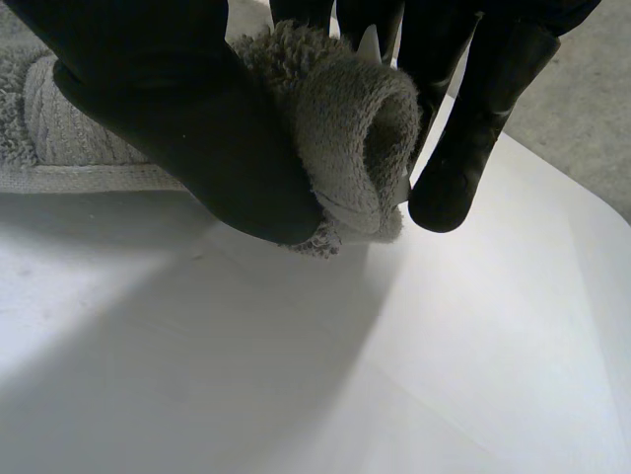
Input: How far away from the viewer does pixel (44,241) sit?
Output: ~0.132 meters
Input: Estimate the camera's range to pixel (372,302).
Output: ~0.183 meters
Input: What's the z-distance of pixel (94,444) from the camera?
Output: ~0.101 meters
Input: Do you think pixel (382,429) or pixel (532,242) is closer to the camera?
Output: pixel (382,429)
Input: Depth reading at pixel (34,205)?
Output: ~0.140 meters
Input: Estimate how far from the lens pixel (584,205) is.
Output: ~0.492 meters
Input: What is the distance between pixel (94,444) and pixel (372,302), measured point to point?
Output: ~0.121 meters
